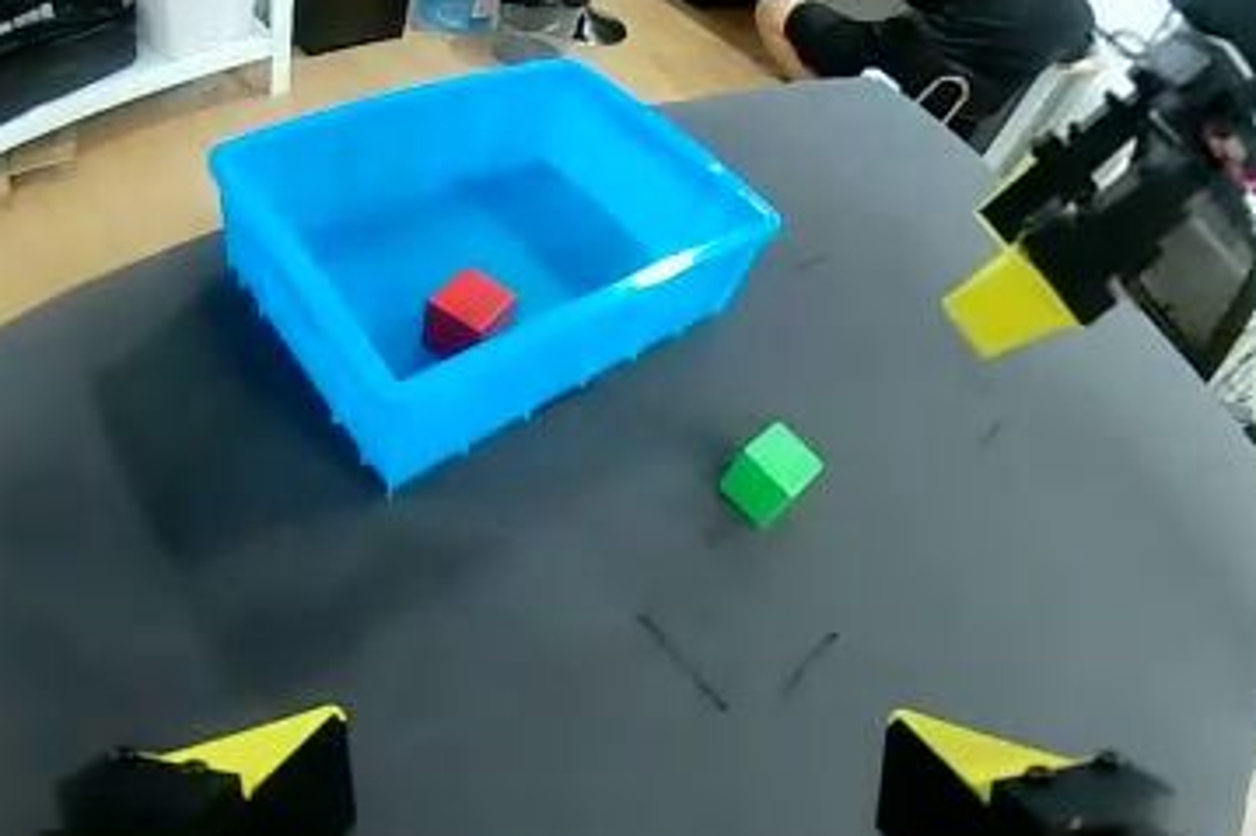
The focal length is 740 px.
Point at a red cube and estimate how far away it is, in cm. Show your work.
Location: (467, 306)
Opposite edges: (429, 348), (496, 282)
Apparent size = √((496 − 429)² + (348 − 282)²) = 94 px
Actual size ≈ 4.2 cm
Depth = focal length × actual size / apparent size = 740 × 4.2 / 94 = 33.1 cm
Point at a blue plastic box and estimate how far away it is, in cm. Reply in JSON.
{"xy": [537, 176], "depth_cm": 42.4}
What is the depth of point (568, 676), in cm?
26.6
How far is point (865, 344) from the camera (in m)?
0.432
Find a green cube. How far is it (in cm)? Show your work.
Location: (771, 470)
Opposite edges: (737, 506), (801, 442)
Apparent size = √((801 − 737)² + (506 − 442)²) = 91 px
Actual size ≈ 4.1 cm
Depth = focal length × actual size / apparent size = 740 × 4.1 / 91 = 33.3 cm
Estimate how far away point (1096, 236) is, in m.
0.142
